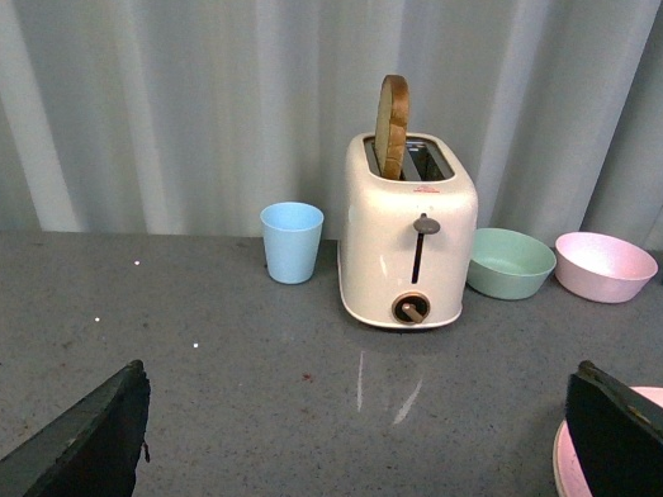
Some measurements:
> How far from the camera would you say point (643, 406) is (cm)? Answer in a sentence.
The camera sees point (643, 406) at a depth of 8 centimeters.
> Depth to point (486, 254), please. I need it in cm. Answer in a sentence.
Point (486, 254) has a depth from the camera of 71 centimeters.
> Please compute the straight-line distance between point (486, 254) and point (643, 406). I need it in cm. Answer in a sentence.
Taking depth into account, point (486, 254) and point (643, 406) are 65 centimeters apart.
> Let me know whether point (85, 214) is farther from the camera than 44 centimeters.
yes
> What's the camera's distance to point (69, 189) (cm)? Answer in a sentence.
The depth of point (69, 189) is 70 centimeters.
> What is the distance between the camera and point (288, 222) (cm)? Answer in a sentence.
The estimated depth of point (288, 222) from the camera is 65 centimeters.
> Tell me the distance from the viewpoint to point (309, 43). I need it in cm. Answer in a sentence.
From the look of it, point (309, 43) is 64 centimeters from the camera.
